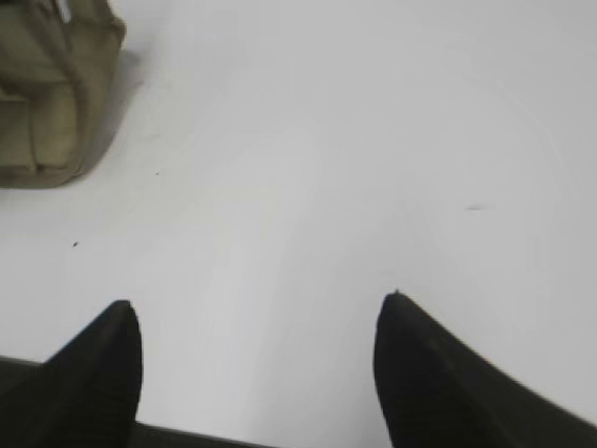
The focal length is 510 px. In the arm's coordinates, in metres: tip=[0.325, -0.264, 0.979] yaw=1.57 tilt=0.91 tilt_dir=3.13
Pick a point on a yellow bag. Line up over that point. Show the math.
Yellow bag: at (11, 104)
Going straight down, the gripper lands at: (244, 441)
Offset right in the image ≈ -0.160 m
Offset up in the image ≈ 0.210 m
Image right, in the arm's axes = (cos(yaw), sin(yaw)) = (cos(1.57), sin(1.57)) = (0.001, 1.000)
Image up, in the arm's axes = (-sin(yaw), cos(yaw)) = (-1.000, 0.001)
Move = offset right × image right + offset up × image up = -0.160 × (0.001, 1.000) + 0.210 × (-1.000, 0.001) = (-0.210, -0.160) m
New position = tip + move = (0.325, -0.264) + (-0.210, -0.160) = (0.115, -0.424) m
Distance to move = √((-0.210)² + (-0.160)²) = 0.264 m
Lined up before the move (within 0.02 m)? 0.264 ≥ 0.02, so no
